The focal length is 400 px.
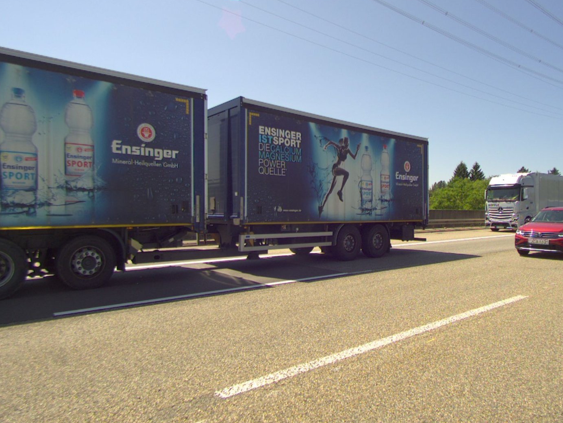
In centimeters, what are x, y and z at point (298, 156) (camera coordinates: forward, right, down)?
(1039, 44, -138)

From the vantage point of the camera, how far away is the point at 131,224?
7892 mm

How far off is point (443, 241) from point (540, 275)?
9.29 metres

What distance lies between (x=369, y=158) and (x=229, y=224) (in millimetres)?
4853

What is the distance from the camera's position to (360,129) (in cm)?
1189

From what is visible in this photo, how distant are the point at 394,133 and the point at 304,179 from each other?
4.23 m

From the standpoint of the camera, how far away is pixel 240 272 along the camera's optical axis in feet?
30.8

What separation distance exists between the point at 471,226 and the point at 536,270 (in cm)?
2157

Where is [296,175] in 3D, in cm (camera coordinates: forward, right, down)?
(1032, 38, -89)

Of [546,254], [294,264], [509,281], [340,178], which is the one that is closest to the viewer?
[509,281]

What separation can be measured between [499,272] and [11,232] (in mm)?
10148

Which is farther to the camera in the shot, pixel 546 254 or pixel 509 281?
pixel 546 254

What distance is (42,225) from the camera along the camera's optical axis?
6.98 meters

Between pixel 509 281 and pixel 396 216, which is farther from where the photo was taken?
pixel 396 216

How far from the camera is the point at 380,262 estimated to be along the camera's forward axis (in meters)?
11.0

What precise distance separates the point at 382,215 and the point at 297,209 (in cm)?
341

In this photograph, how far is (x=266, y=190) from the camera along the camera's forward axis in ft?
32.0

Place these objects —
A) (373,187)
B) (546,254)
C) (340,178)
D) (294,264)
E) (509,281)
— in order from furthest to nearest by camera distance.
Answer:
1. (546,254)
2. (373,187)
3. (340,178)
4. (294,264)
5. (509,281)

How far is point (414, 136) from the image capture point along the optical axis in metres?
13.4

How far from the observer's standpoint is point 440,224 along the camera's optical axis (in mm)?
29289

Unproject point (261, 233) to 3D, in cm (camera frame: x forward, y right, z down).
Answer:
(1032, -49, 53)

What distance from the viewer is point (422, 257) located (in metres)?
12.3

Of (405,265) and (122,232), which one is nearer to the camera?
(122,232)
